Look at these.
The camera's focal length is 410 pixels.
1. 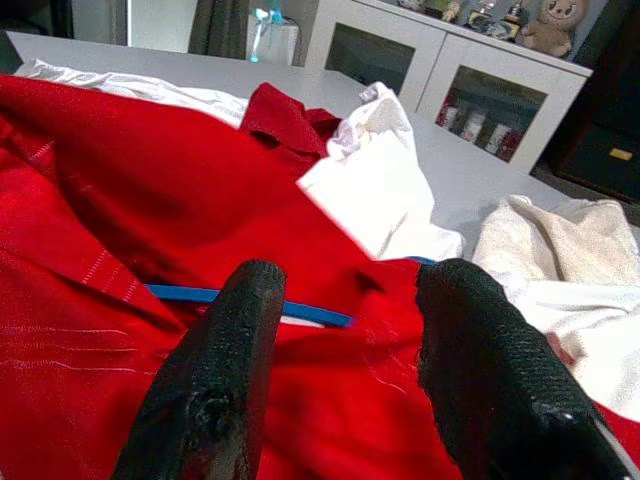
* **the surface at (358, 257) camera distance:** 9.4 inches
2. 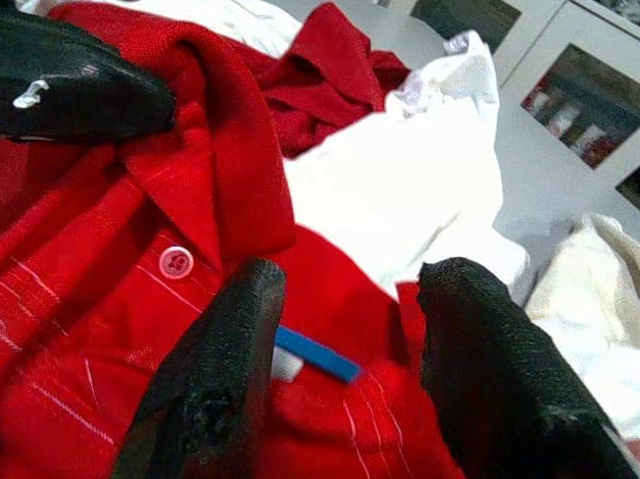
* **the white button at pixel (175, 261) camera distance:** 5.7 inches
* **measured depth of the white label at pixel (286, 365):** 5.4 inches
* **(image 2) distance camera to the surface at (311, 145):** 11.8 inches
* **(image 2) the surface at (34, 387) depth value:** 4.3 inches
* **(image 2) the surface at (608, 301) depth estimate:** 12.4 inches
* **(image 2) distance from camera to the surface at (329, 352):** 5.6 inches
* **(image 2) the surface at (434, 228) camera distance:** 12.2 inches
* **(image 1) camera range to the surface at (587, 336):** 11.8 inches
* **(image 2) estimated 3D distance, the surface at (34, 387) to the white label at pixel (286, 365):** 2.7 inches
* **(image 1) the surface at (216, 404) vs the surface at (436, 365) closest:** the surface at (216, 404)
